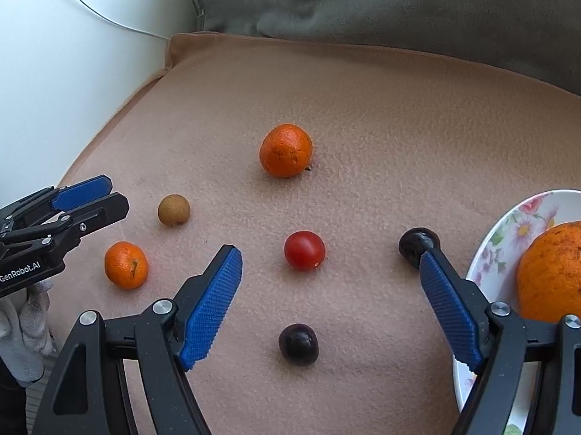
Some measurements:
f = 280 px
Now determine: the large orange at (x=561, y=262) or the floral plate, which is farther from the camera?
The floral plate
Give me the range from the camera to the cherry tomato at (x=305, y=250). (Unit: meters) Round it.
0.16 m
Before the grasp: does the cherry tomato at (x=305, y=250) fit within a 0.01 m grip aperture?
No
